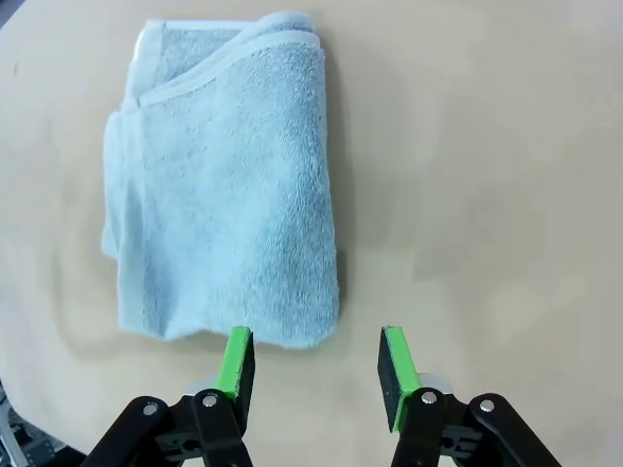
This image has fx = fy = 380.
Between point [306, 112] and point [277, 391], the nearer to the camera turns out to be point [306, 112].
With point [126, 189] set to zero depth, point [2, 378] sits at 269 mm.
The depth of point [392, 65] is 186 mm.
